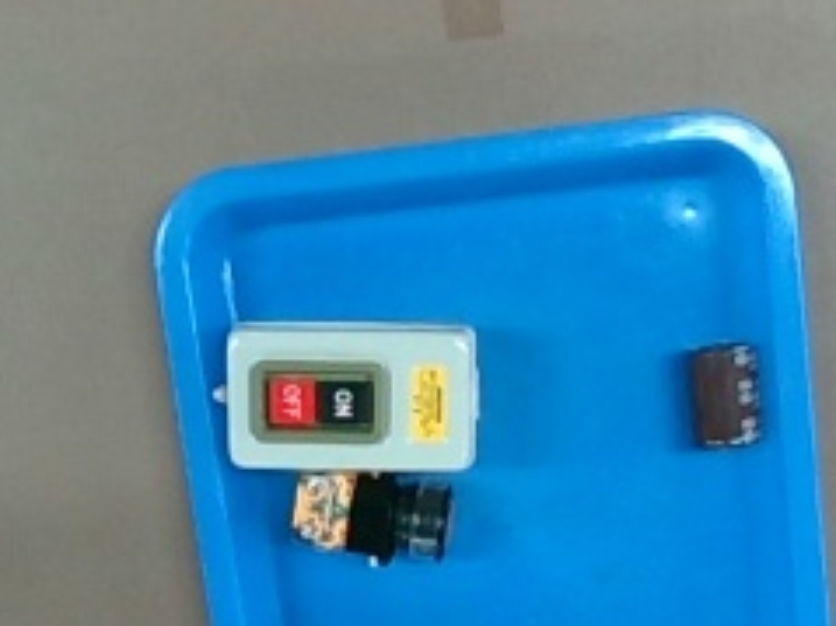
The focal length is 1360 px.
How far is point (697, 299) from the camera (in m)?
0.583
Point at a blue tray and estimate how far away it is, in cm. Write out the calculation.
Position in the image: (613, 624)
Edges: (200, 554), (815, 484)
Span in pixels = √((815 - 200)² + (554 - 484)²) = 619 px
True span ≈ 26.1 cm
Depth = focal length · true span / span in pixels = 1360 · 26.1 / 619 = 57.3 cm
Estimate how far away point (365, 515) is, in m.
0.572
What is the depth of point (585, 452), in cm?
59.6
